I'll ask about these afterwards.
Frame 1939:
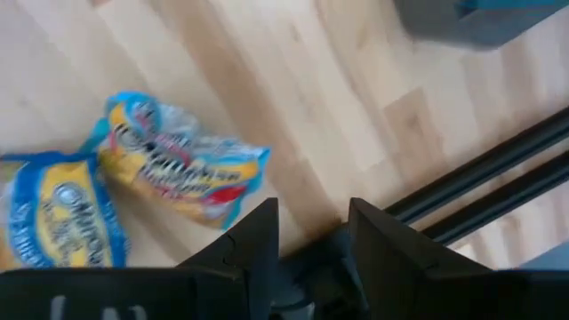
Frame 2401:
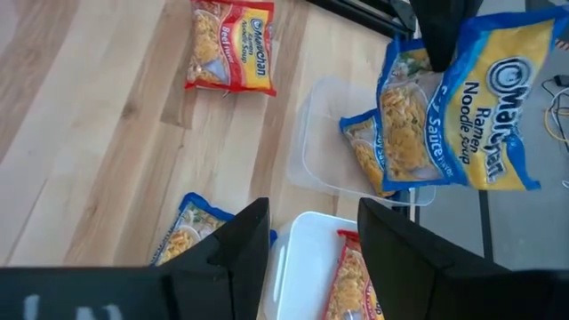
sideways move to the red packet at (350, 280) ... 68 mm right
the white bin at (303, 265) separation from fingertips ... 294 mm
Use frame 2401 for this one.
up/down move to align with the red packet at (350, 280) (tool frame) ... 206 mm down
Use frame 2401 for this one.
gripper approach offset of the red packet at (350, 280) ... 187 mm
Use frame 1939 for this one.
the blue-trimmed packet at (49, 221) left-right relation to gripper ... Left
